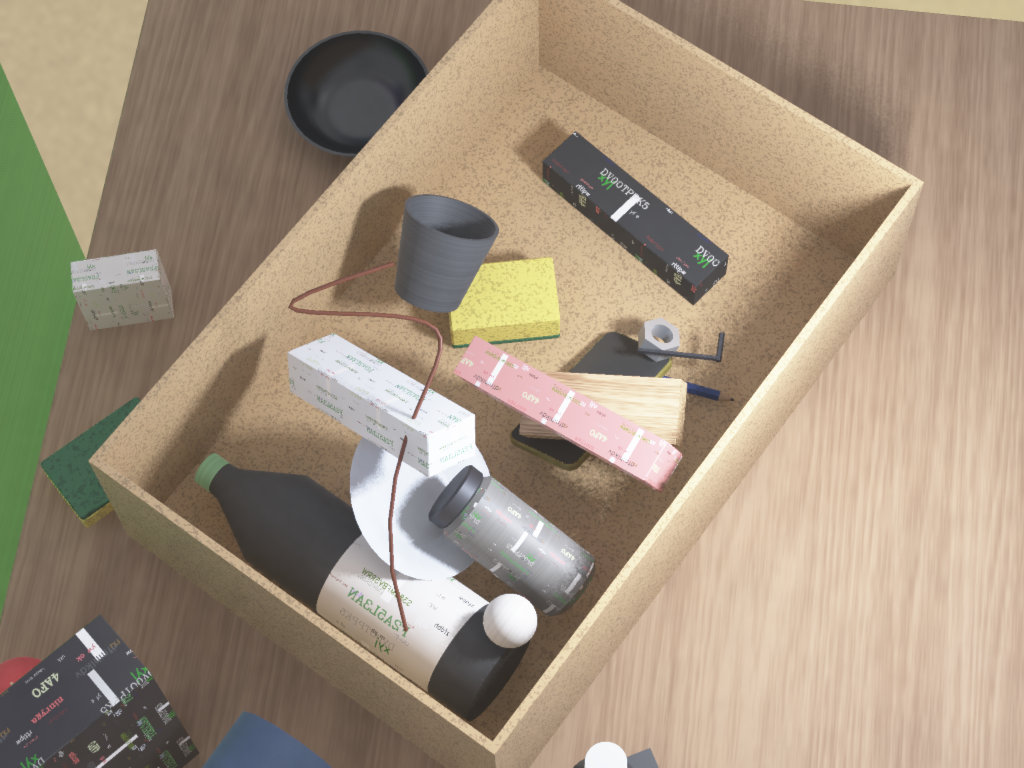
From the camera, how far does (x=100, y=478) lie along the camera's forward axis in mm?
1683

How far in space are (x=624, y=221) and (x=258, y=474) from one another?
0.404m

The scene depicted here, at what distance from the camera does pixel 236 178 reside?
6.418ft

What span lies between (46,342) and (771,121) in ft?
3.846

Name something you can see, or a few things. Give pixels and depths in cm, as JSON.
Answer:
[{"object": "sponge", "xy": [508, 304], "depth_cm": 184.9}]

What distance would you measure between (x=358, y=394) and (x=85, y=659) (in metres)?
0.303

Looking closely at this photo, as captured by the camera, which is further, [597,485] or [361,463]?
[597,485]

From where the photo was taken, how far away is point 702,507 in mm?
1723

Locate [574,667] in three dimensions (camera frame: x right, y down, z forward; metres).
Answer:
(0.049, 0.221, 1.634)

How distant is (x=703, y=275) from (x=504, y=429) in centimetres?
22.3

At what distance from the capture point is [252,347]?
1.792 metres

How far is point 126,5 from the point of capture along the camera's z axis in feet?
9.840

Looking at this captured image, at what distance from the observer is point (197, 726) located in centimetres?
174.1

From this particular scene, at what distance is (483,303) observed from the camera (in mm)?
1850

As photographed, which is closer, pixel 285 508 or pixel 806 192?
pixel 285 508

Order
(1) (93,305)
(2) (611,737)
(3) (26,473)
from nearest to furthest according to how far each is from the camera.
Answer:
(2) (611,737) → (1) (93,305) → (3) (26,473)

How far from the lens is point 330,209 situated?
176.6 centimetres

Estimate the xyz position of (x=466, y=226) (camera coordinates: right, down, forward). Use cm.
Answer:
(-4.0, -13.8, 183.8)
